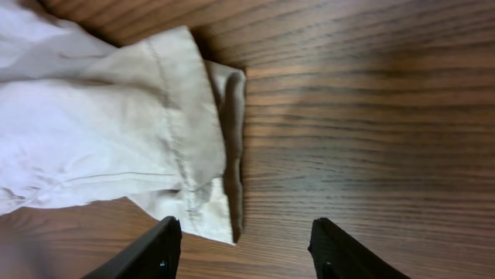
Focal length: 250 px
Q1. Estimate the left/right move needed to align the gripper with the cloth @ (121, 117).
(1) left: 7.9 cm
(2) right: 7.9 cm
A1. (1) left: 7.9 cm

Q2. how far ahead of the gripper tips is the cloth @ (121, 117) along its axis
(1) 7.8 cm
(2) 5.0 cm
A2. (1) 7.8 cm

